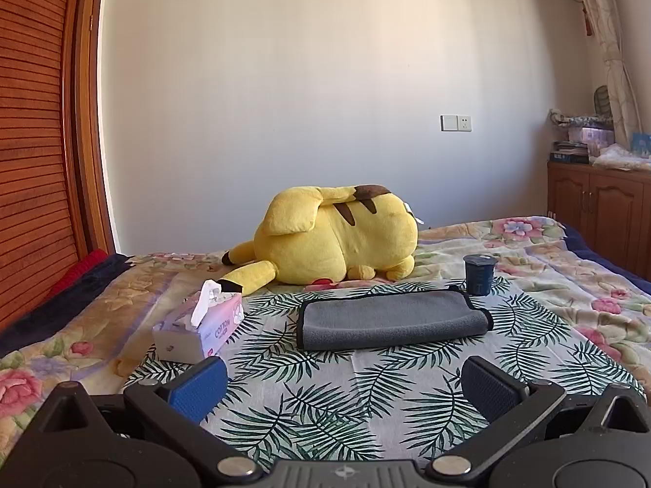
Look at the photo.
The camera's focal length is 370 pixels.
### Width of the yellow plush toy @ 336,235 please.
21.4 centimeters

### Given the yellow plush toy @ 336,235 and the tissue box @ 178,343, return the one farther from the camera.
The yellow plush toy

